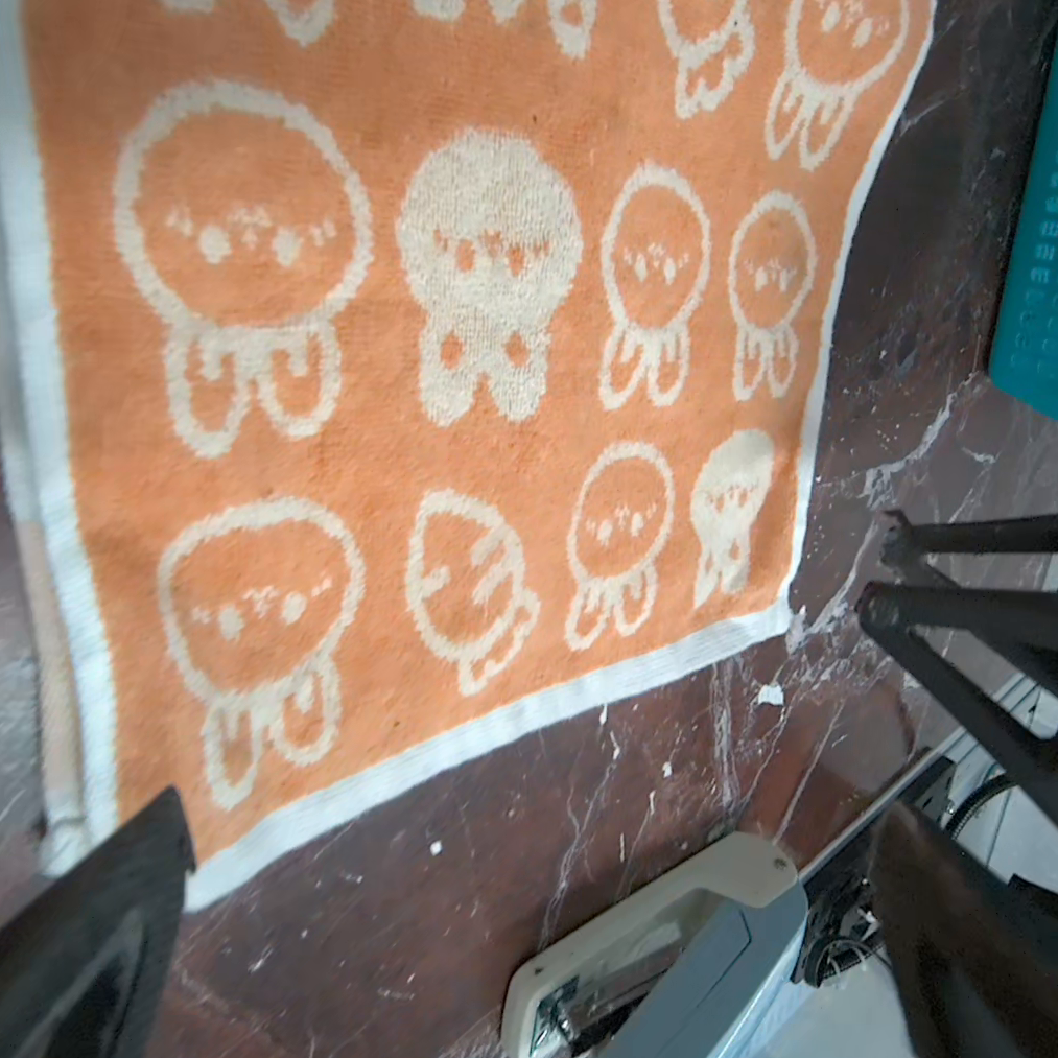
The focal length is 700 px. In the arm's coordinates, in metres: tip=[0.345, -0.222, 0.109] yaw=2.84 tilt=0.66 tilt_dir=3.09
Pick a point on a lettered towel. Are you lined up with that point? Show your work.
Lettered towel: at (430, 110)
Spot straight below the gripper: (283, 576)
Gap right in the image: about 0.041 m
Gap up in the image: about 0.094 m
Image right, in the arm's axes = (cos(yaw), sin(yaw)) = (cos(2.84), sin(2.84)) = (-0.955, 0.297)
Image up, in the arm's axes = (-sin(yaw), cos(yaw)) = (-0.297, -0.955)
Move = gap right * image right + gap up * image up = 0.041 * (-0.955, 0.297) + 0.094 * (-0.297, -0.955) = (-0.067, -0.078) m
Goal = tip + move = (0.345, -0.222) + (-0.067, -0.078) = (0.278, -0.300) m
Length of the move = sqrt((-0.067)^2 + (-0.078)^2) = 0.103 m
Lined up (within 0.02 m)? 0.103 >= 0.02, so no
